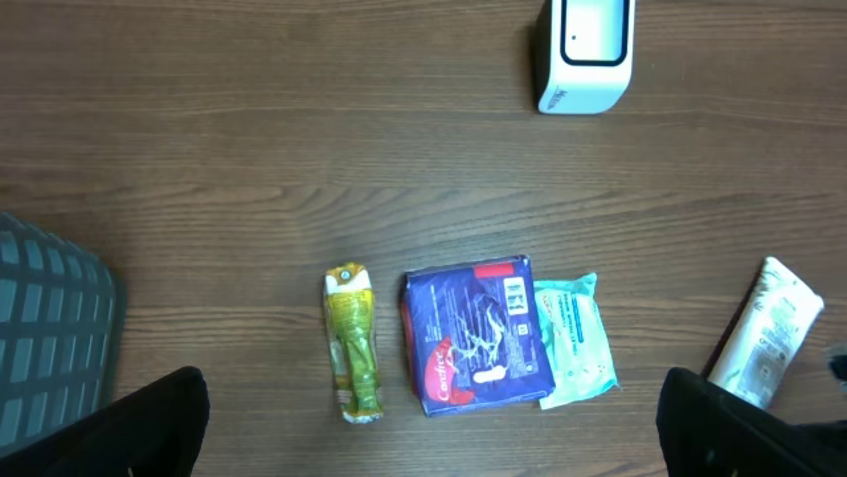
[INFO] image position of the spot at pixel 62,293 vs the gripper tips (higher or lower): Higher.
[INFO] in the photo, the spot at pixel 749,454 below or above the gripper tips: Below.
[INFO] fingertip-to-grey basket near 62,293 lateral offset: Left: 10.5 in.
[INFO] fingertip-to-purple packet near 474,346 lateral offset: Right: 1.7 in.
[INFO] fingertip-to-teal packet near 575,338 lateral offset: Right: 5.7 in.
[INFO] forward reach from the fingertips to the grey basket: 7.5 in.
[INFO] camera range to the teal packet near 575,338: 16.3 in.
